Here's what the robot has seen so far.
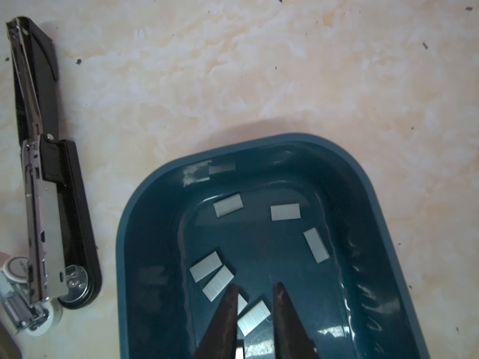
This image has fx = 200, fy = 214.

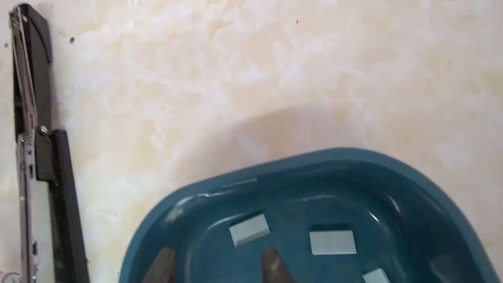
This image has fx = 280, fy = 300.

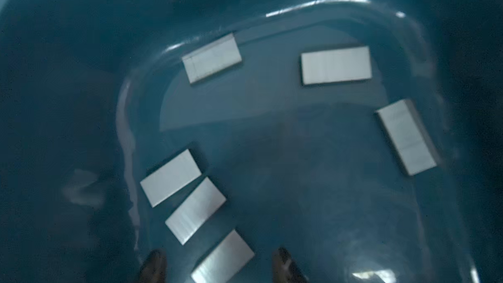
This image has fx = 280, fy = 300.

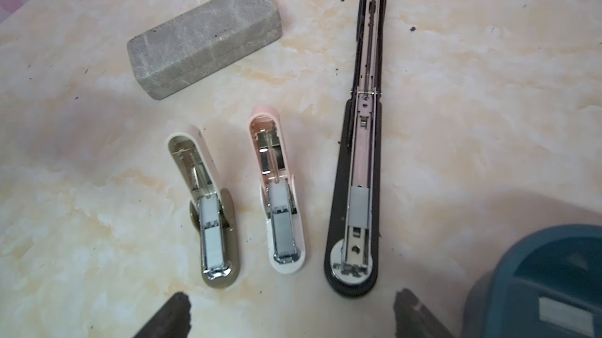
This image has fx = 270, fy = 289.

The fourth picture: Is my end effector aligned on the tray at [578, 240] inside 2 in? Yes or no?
no

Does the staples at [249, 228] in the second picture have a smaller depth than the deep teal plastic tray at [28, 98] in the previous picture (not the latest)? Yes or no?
no

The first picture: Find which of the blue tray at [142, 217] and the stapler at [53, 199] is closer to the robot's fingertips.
blue tray

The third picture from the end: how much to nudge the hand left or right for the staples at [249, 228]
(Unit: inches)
right by 1

